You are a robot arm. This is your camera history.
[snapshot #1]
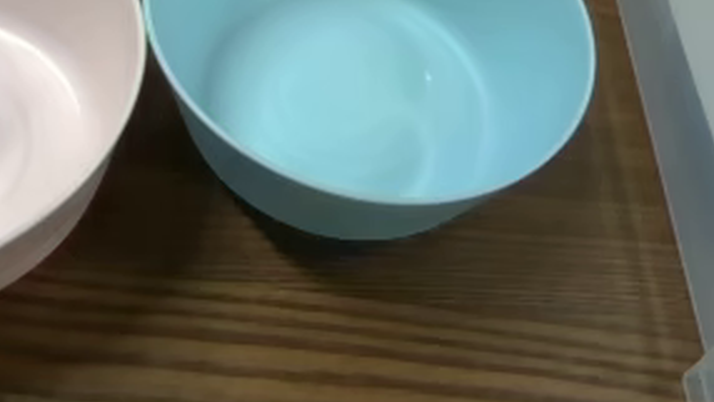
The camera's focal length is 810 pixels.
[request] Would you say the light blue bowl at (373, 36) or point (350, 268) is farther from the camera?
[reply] The light blue bowl at (373, 36).
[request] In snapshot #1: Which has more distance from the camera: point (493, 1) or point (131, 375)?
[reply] Point (493, 1).
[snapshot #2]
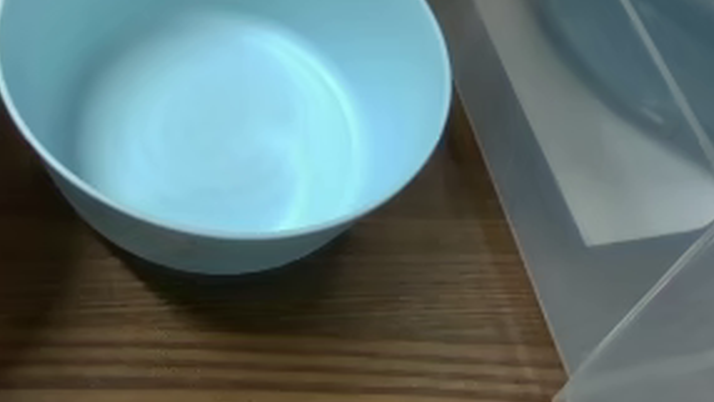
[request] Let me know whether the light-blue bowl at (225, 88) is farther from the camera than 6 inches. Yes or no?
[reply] Yes.
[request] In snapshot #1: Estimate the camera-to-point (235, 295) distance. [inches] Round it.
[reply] About 8 inches.
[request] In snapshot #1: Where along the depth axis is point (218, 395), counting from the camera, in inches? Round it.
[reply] About 8 inches.
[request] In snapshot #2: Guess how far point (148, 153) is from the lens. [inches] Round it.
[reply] About 9 inches.
